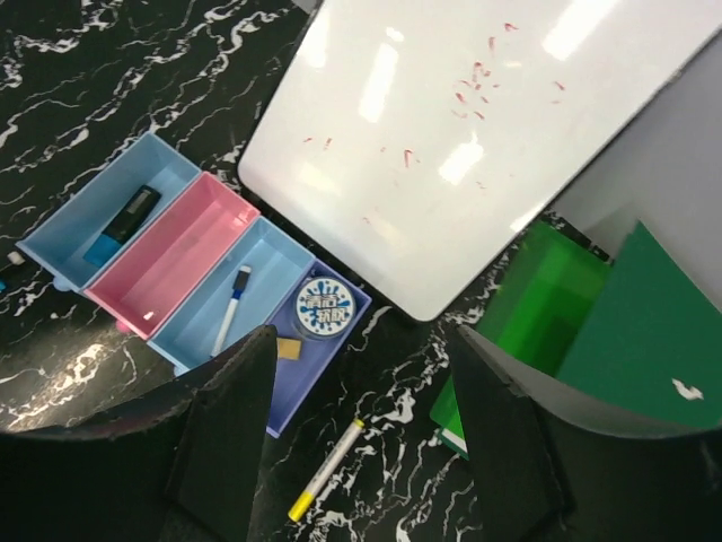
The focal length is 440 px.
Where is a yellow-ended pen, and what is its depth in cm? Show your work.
Pixel: (354, 429)
Edge pixels: (292, 518), (360, 421)
Size in the image = √((360 - 292)² + (518 - 421)²) = 118 px
Physical size ≈ 12.1 cm
Depth = focal length × physical size / size in the image = 440 × 12.1 / 118 = 45.1 cm
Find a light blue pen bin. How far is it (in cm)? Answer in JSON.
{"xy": [151, 163], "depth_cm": 49.7}
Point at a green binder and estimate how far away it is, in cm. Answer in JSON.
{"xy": [645, 350], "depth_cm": 47.5}
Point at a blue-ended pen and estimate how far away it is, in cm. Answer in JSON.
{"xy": [241, 279], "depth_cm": 49.9}
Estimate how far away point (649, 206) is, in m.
0.53
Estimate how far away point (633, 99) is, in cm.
37.5
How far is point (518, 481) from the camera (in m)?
0.08
